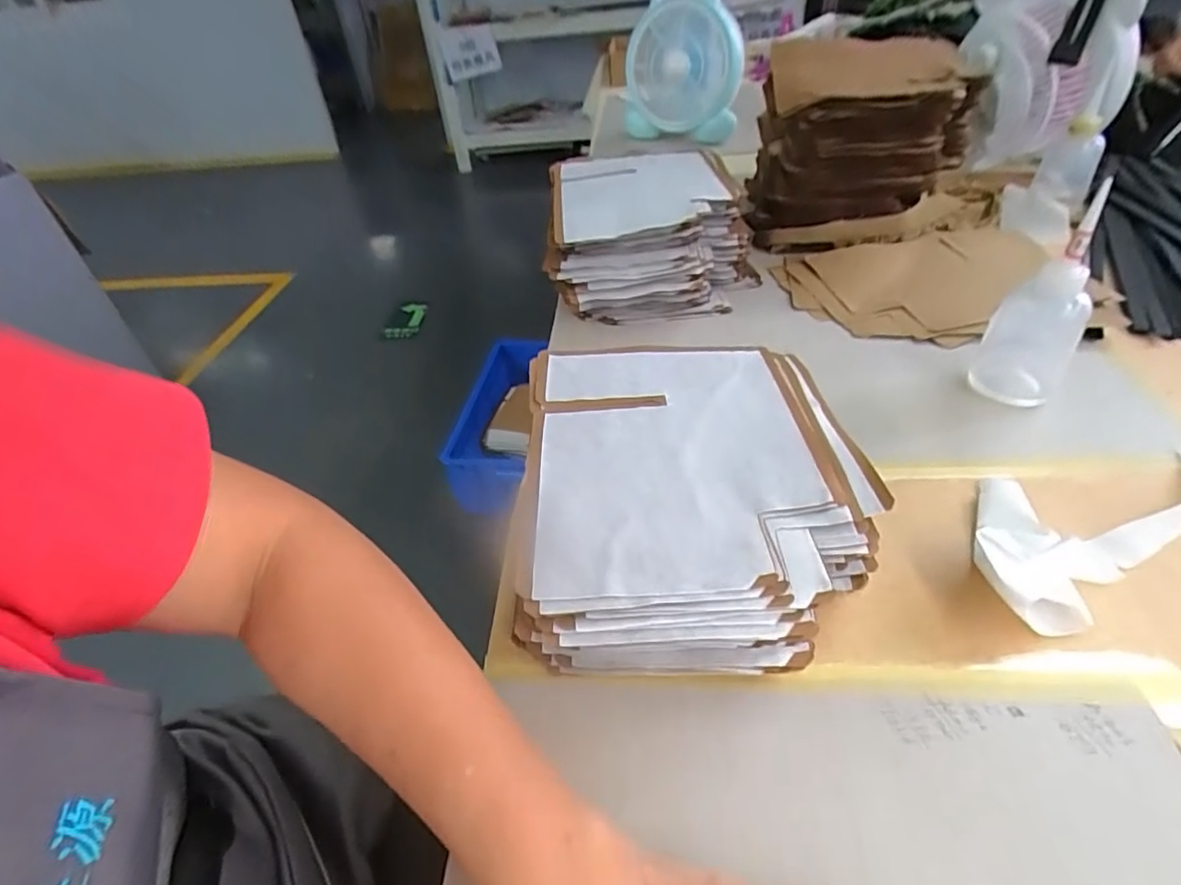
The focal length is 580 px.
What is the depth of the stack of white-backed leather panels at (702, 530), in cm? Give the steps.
Edges: (517, 506), (891, 506)
True size ≈ 26.7 cm
Size in pixels = 891 - 517 = 374 px
Distance from the camera = focal length · true size / size in pixels = 580 · 26.7 / 374 = 41.4 cm
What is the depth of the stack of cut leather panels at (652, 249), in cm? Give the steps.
Edges: (548, 238), (750, 238)
True size ≈ 24.1 cm
Size in pixels = 750 - 548 = 202 px
Distance from the camera = focal length · true size / size in pixels = 580 · 24.1 / 202 = 69.2 cm
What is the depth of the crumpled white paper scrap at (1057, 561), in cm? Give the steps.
Edges: (974, 534), (1180, 534)
True size ≈ 14.0 cm
Size in pixels = 1180 - 974 = 206 px
Distance from the camera = focal length · true size / size in pixels = 580 · 14.0 / 206 = 39.4 cm
